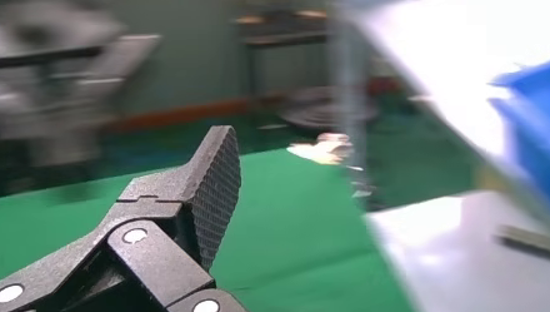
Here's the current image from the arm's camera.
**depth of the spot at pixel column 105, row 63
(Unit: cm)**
31.3 cm

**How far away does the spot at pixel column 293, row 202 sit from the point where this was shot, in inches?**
30.9 in

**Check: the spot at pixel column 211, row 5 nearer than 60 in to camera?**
Nope

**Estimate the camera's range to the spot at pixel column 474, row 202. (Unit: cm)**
90.9 cm

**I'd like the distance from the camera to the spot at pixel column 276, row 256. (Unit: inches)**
27.6 in

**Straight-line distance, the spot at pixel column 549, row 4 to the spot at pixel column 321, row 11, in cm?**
177.4 cm

